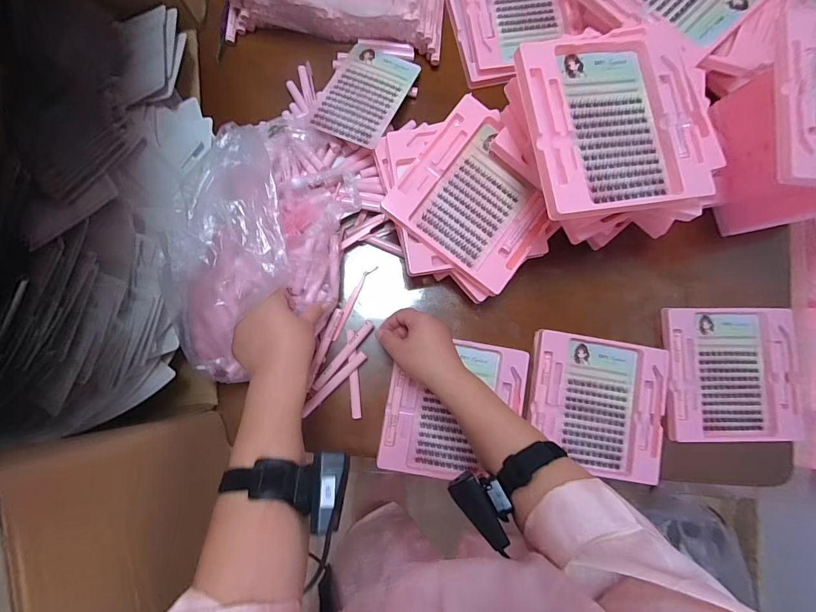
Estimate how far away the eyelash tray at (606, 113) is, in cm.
43.6
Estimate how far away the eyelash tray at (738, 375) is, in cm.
59.1
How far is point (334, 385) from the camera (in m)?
0.561
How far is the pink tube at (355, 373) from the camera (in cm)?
56.7
